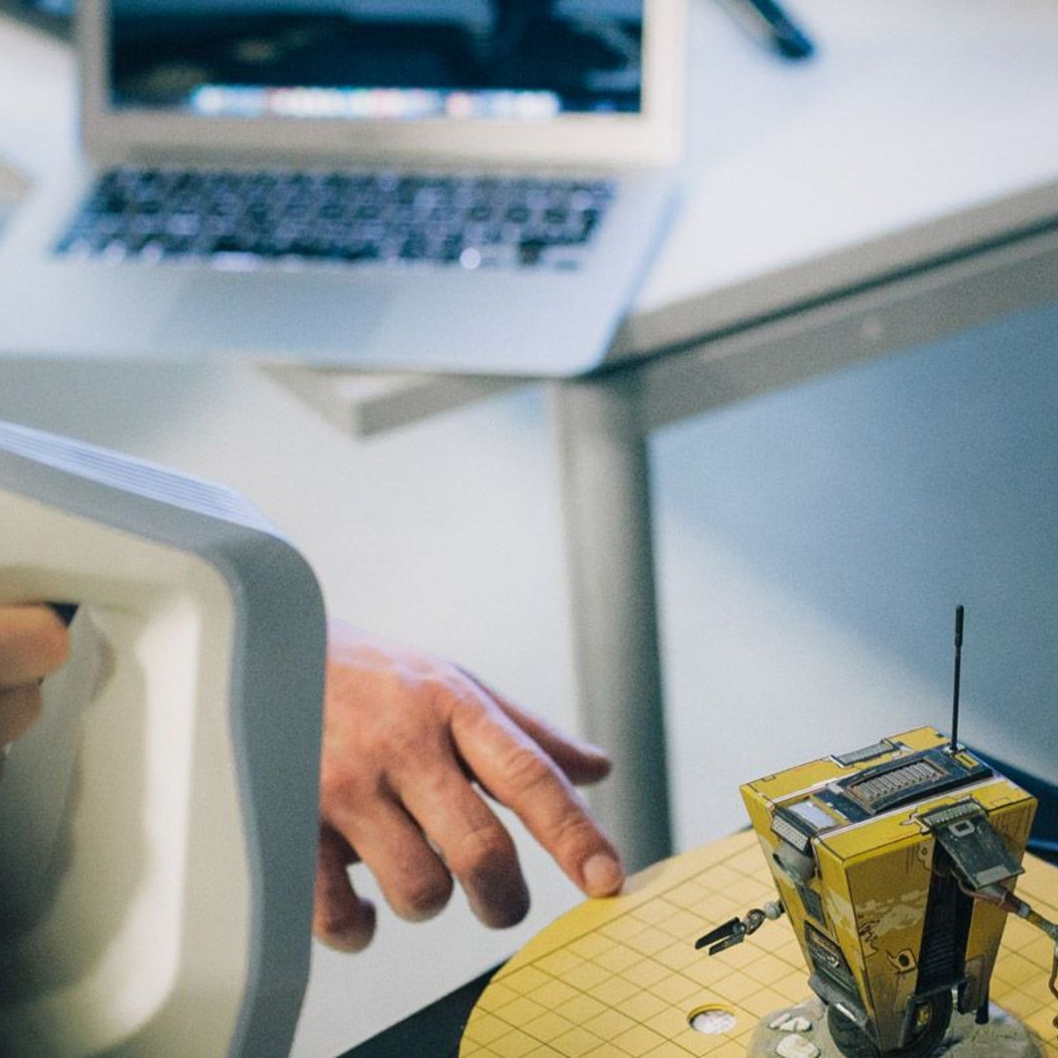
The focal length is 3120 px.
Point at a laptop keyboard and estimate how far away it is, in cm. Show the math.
Pixel: (333, 219)
Edge pixels: (74, 219), (597, 219)
Size in the image = 597 - 74 = 523 px
Actual size ≈ 26.1 cm
Depth = focal length · actual size / size in the image = 3120 · 26.1 / 523 = 155.7 cm
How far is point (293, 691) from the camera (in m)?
0.954
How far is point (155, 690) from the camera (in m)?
0.939
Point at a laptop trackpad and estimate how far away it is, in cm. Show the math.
Pixel: (275, 315)
Edge pixels: (161, 325), (387, 310)
Size in the image = √((387 - 161)² + (325 - 310)²) = 226 px
Actual size ≈ 10.8 cm
Depth = focal length · actual size / size in the image = 3120 · 10.8 / 226 = 149.1 cm
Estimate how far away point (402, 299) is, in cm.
149.5
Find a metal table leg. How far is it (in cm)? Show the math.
Pixel: (615, 602)
Edge pixels: (595, 379), (641, 866)
Size in the image = √((641 - 595)² + (866 - 379)²) = 489 px
Actual size ≈ 24.5 cm
Depth = focal length · actual size / size in the image = 3120 · 24.5 / 489 = 156.3 cm
